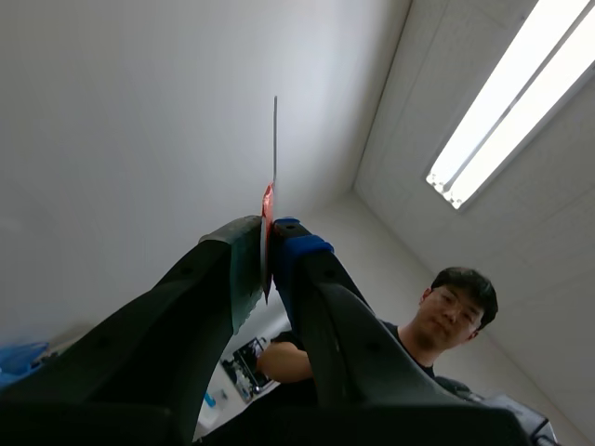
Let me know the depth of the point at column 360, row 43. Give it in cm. 154
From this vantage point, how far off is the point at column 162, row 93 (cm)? 113
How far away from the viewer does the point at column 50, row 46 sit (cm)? 85
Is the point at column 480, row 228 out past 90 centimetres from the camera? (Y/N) Y
